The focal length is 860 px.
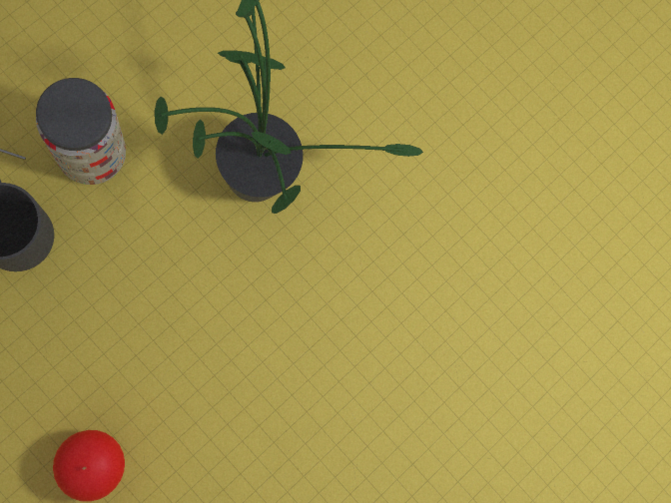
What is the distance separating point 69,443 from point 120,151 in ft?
1.077

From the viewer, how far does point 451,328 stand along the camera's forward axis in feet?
3.460

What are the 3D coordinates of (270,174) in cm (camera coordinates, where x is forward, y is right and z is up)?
(96.1, -7.3, 8.6)

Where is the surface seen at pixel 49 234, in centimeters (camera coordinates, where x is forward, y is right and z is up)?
(96.9, -32.5, 2.0)

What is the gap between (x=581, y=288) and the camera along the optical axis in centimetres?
108.9

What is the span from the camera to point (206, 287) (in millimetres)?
1017

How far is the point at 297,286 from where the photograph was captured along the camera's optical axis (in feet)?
3.393

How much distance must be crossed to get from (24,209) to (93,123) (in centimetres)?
18.3

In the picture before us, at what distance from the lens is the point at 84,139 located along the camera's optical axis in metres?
0.875

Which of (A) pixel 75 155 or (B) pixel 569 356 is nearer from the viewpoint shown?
(A) pixel 75 155

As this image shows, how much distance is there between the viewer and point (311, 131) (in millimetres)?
1070

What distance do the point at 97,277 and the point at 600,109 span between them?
673 millimetres

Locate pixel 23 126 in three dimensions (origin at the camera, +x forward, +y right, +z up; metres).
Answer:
(1.016, -0.372, 0.149)

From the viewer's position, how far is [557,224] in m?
1.099

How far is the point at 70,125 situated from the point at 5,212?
7.20 inches

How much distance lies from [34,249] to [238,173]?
237 mm

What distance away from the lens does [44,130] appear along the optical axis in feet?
2.855

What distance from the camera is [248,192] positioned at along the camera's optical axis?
3.130 ft

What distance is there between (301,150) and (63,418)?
0.406 metres
